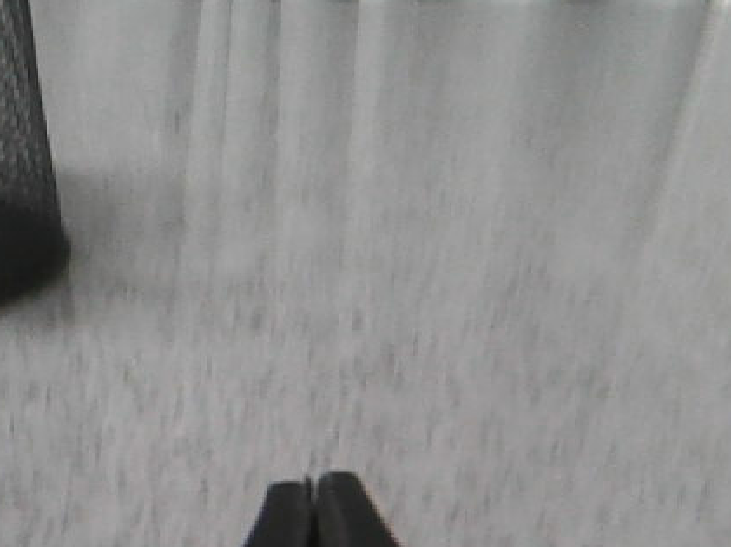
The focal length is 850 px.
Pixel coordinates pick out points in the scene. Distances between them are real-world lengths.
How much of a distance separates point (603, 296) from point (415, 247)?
63 mm

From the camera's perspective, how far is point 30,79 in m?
0.229

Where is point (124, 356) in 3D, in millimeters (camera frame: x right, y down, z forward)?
(-66, 23, 228)

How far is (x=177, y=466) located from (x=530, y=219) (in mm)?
177

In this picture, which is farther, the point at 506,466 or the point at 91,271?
the point at 91,271

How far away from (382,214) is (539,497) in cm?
14.7

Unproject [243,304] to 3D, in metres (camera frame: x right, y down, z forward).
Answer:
(-0.037, 0.009, 0.255)

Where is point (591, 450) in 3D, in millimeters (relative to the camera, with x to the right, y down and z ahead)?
(55, 43, 209)

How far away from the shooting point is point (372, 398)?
220 millimetres

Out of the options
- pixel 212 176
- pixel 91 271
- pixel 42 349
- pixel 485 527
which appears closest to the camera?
pixel 485 527

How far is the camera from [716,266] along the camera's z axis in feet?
0.972

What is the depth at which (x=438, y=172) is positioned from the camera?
353mm

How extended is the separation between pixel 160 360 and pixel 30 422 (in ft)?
0.127

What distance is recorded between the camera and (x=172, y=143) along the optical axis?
36.4cm

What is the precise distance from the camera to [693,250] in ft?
1.003

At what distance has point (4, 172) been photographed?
0.232 metres

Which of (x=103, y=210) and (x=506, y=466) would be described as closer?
(x=506, y=466)

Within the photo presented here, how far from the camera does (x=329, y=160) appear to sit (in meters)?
0.359

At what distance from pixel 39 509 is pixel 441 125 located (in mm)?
277

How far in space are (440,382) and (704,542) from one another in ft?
0.240

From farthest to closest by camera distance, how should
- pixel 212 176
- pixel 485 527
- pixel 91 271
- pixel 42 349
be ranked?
pixel 212 176 > pixel 91 271 > pixel 42 349 > pixel 485 527

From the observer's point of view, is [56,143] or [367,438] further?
[56,143]

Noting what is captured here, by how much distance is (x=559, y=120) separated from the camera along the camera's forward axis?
1.374 ft
